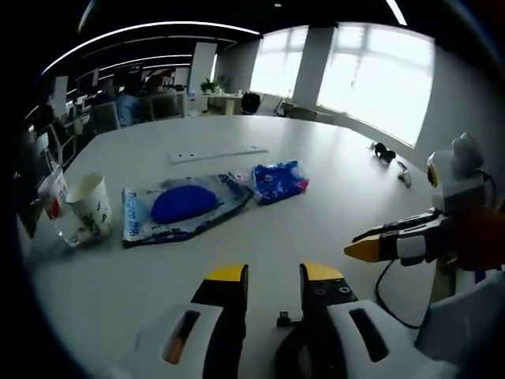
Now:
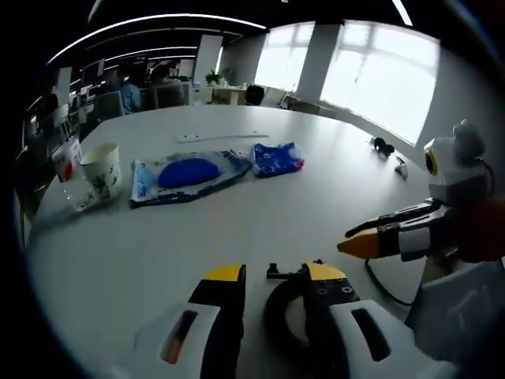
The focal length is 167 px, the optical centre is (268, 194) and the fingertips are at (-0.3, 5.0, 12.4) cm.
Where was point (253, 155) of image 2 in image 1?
[254, 179]
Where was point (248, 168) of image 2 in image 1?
[250, 196]
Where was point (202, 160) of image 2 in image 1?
[198, 188]
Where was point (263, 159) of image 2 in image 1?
[265, 183]
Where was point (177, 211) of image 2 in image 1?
[174, 249]
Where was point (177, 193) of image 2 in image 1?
[172, 231]
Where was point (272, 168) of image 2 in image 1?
[275, 193]
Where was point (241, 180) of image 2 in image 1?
[242, 210]
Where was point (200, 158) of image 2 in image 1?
[196, 185]
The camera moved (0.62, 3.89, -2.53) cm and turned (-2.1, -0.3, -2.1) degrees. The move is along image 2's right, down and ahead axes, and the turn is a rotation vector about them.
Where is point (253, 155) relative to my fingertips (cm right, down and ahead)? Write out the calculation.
Match in image 1: (254, 179)
Lens distortion: too large to triangulate
Depth by eye ≈ 31.5 cm
Right of the camera ≈ -2.8 cm
Down from the camera ≈ -7.6 cm
From the fingertips = (right, down, depth) − fingertips = (-2.8, -7.6, 31.5) − (-0.3, 5.0, 12.4) = (-2.5, -12.6, 19.1) cm
Between the fingers? no
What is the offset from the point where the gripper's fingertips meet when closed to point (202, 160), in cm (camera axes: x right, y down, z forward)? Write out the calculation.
Match in image 1: (198, 188)
Lens distortion: too large to triangulate
Depth by eye ≈ 29.9 cm
Right of the camera ≈ -12.6 cm
Down from the camera ≈ -6.5 cm
From the fingertips = (right, down, depth) − fingertips = (-12.6, -6.5, 29.9) − (-0.3, 5.0, 12.4) = (-12.3, -11.5, 17.5) cm
Between the fingers? no
